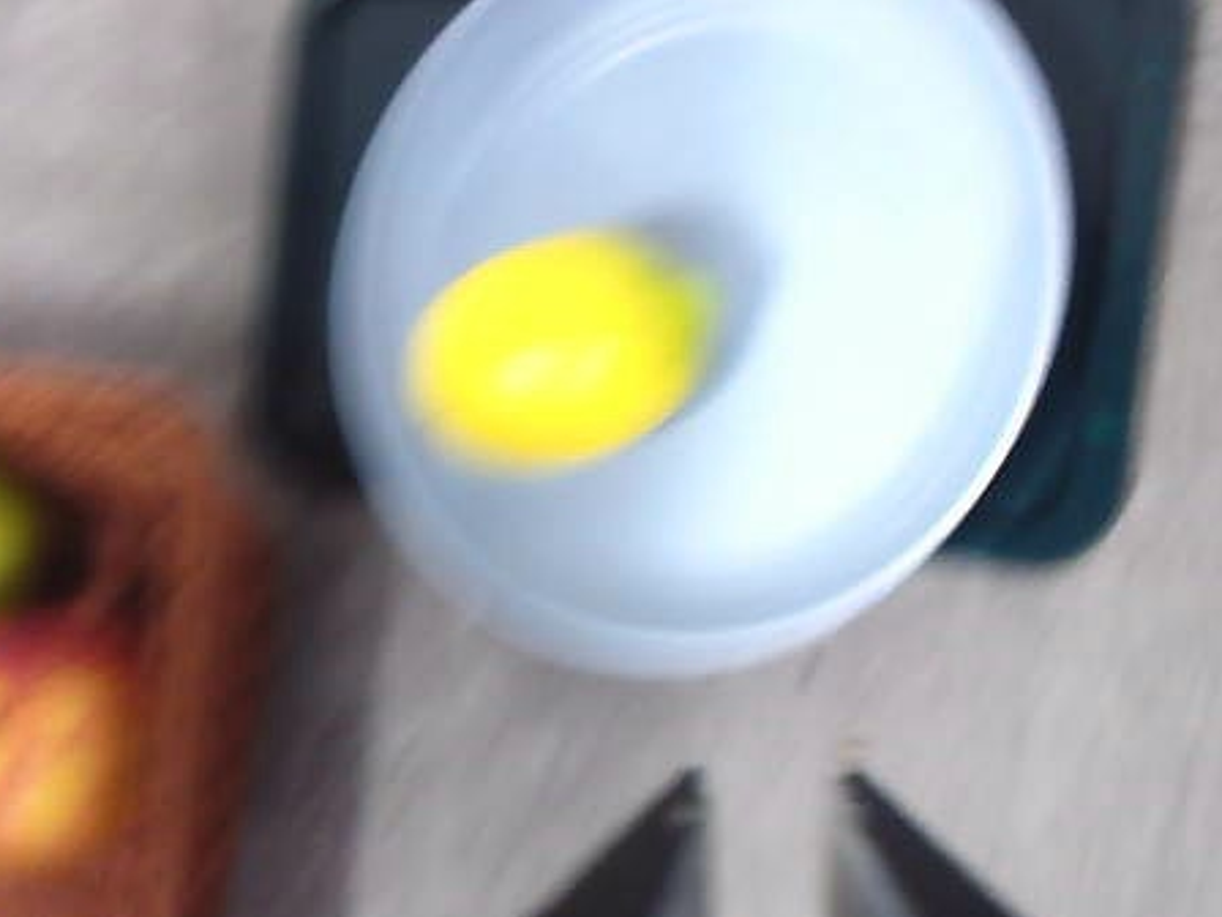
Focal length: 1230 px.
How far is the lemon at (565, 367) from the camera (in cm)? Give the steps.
Real span ≈ 5.4 cm
Edges: (532, 244), (591, 460)
Span in the image = sqrt((591 - 532)^2 + (460 - 244)^2) = 224 px
Distance from the camera = focal length * real span / span in the image = 1230 * 5.4 / 224 = 29.7 cm
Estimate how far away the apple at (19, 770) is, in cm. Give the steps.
Real span ≈ 7.0 cm
Edges: (0, 619), (32, 871)
Span in the image = sqrt((32 - 0)^2 + (871 - 619)^2) = 254 px
Distance from the camera = focal length * real span / span in the image = 1230 * 7.0 / 254 = 33.9 cm
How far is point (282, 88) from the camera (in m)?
0.404
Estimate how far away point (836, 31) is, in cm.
31.4
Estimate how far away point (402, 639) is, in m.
0.379
